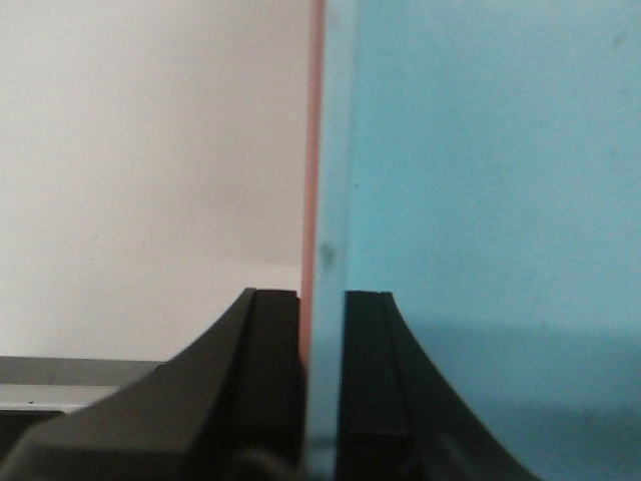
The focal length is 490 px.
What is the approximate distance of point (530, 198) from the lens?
0.18 m

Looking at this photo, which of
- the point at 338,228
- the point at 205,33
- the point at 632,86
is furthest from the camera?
the point at 205,33

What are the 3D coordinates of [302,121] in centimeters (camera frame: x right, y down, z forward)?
(-0.3, -5.3, 26.5)

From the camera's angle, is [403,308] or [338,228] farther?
[403,308]

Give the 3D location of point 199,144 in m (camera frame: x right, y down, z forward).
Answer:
(-0.061, -0.042, 0.276)

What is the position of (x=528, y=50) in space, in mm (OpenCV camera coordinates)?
(78, -60, 176)

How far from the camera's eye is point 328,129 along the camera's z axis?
0.264 feet

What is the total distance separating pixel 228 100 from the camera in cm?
27.1

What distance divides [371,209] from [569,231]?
0.07 m

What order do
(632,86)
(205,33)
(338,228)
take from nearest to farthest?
(338,228), (632,86), (205,33)

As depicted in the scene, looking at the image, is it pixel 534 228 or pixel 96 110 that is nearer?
pixel 534 228

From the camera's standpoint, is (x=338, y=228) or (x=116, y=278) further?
(x=116, y=278)

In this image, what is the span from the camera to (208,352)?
84mm

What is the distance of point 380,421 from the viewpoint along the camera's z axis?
0.07 meters

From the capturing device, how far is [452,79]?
7.22 inches

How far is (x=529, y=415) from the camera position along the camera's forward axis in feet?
0.61

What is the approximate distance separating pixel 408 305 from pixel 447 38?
10.1 centimetres

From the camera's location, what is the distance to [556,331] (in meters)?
0.18

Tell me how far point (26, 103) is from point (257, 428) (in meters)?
0.25

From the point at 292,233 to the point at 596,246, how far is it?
14.9 cm

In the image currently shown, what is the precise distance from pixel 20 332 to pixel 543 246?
277 mm

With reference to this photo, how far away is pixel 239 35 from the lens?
0.26m

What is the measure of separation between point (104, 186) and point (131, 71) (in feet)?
0.22
